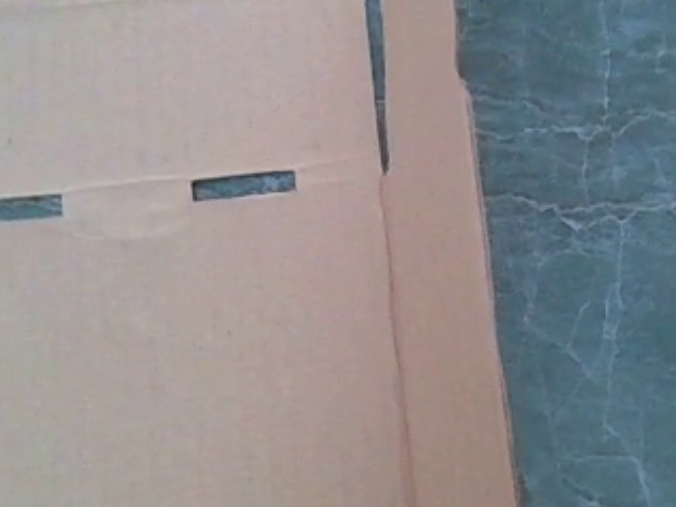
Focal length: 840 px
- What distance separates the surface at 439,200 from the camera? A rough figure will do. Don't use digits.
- seventeen centimetres
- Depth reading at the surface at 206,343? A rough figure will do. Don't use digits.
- sixteen centimetres
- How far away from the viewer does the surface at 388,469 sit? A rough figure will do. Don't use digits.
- fifteen centimetres
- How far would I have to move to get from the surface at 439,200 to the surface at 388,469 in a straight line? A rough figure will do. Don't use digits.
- five centimetres
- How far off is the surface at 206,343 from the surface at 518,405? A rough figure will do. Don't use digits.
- six centimetres
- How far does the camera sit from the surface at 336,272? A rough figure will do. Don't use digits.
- sixteen centimetres
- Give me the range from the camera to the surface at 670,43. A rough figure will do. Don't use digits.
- seventeen centimetres
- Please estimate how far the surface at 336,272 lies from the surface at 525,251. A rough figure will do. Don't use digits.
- four centimetres
